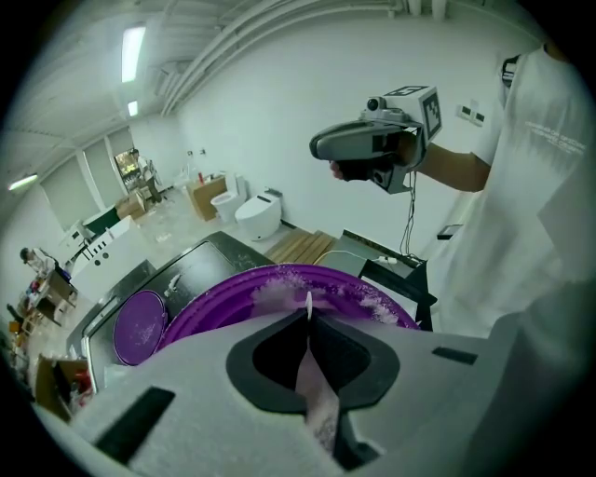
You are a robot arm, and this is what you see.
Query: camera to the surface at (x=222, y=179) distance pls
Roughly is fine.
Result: 223 centimetres
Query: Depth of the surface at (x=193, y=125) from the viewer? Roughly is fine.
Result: 229 centimetres
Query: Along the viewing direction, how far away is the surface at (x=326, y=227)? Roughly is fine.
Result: 179 centimetres
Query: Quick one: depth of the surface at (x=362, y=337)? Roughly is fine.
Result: 6 centimetres
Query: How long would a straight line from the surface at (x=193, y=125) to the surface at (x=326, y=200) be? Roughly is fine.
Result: 372 centimetres
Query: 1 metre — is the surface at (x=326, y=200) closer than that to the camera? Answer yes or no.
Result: no
